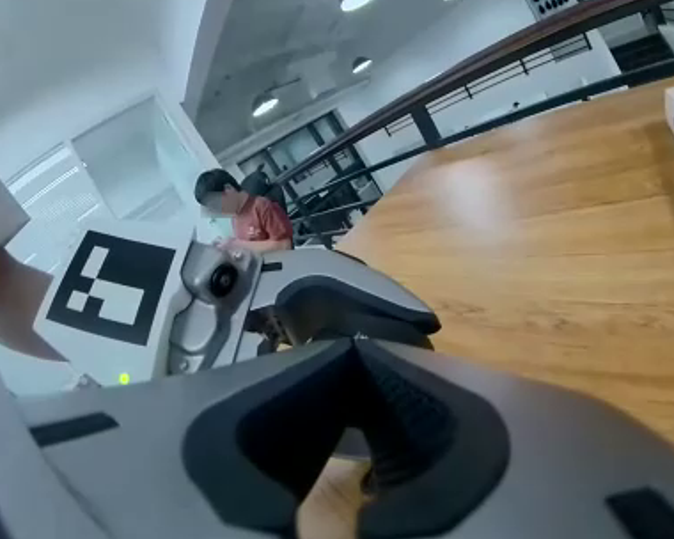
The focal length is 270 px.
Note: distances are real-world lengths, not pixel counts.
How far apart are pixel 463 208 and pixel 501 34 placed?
555.4 cm

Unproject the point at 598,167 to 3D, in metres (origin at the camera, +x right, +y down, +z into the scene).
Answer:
(0.387, -0.129, 0.273)

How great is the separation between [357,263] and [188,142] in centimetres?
268.8

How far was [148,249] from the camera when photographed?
0.124 m

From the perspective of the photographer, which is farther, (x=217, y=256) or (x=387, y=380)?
(x=217, y=256)

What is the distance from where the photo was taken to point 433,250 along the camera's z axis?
40.4cm

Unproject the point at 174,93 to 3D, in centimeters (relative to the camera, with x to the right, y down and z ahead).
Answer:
(-160.1, -159.4, 198.8)

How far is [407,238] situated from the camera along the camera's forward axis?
0.485 meters

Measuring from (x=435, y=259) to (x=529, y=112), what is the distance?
66.1cm

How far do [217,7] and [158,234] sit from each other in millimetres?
1908

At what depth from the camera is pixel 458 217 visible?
0.431 m

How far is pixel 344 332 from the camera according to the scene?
172mm

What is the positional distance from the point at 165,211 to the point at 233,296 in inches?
127.59

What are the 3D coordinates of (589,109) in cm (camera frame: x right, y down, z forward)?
(56.6, -32.4, 37.7)

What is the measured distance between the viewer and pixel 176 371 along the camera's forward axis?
0.394 ft

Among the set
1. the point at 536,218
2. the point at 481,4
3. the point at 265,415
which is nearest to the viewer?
the point at 265,415

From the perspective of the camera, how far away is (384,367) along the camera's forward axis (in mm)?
90

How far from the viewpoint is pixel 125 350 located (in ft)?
0.331

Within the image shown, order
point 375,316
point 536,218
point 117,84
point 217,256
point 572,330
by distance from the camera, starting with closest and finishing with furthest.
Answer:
point 217,256
point 375,316
point 572,330
point 536,218
point 117,84

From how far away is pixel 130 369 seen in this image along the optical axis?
99mm

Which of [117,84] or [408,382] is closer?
[408,382]

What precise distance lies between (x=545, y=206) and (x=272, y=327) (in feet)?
1.236

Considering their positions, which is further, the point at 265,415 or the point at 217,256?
the point at 217,256
